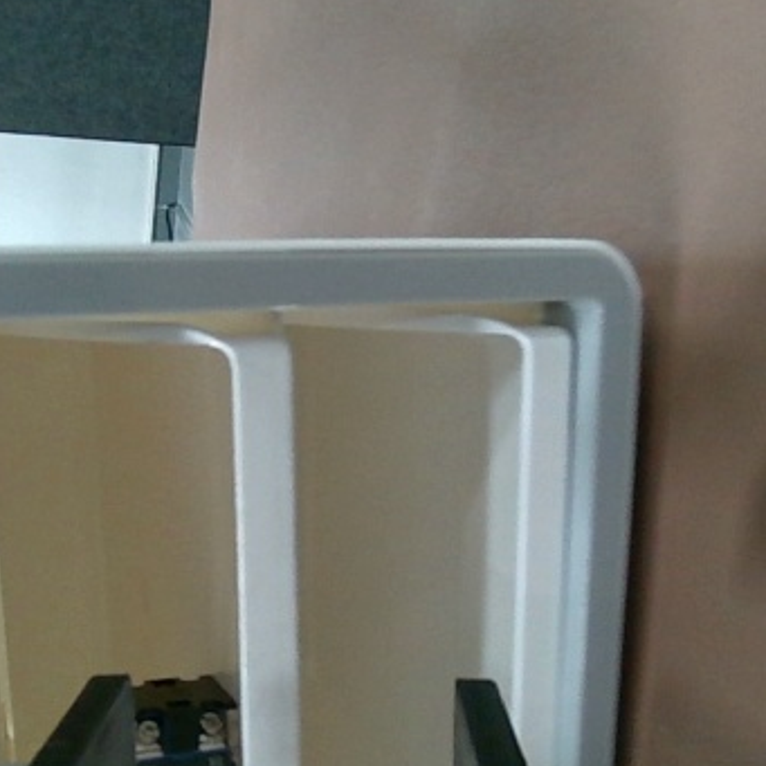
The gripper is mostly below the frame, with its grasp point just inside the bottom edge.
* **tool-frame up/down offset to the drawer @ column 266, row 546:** up by 3.5 cm
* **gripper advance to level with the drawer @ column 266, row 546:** 1.6 cm
